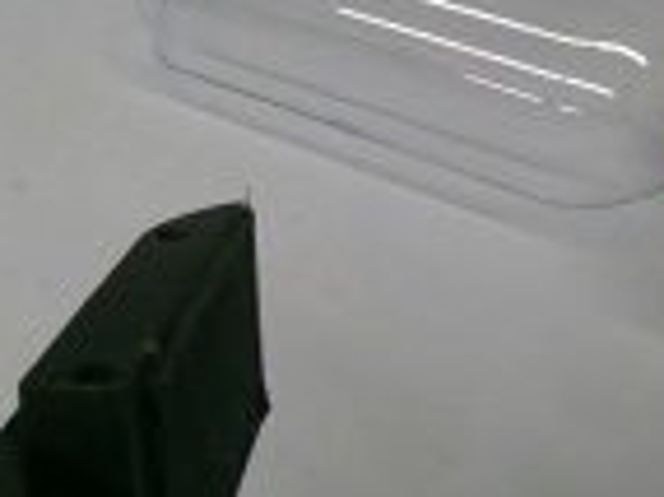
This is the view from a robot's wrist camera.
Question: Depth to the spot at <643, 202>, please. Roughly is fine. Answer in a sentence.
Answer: The spot at <643, 202> appears at a camera distance of 0.18 m.

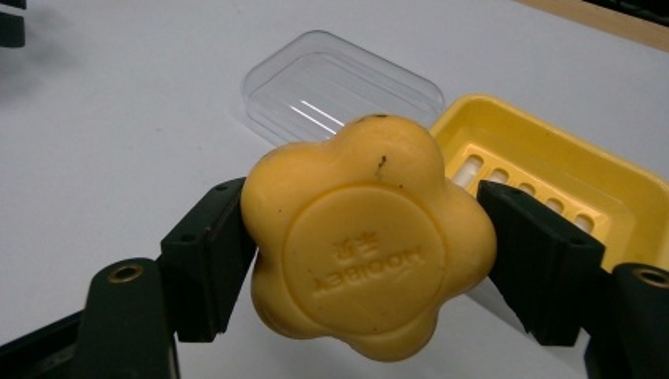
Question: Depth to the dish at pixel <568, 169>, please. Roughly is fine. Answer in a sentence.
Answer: The dish at pixel <568, 169> appears at a camera distance of 0.20 m.

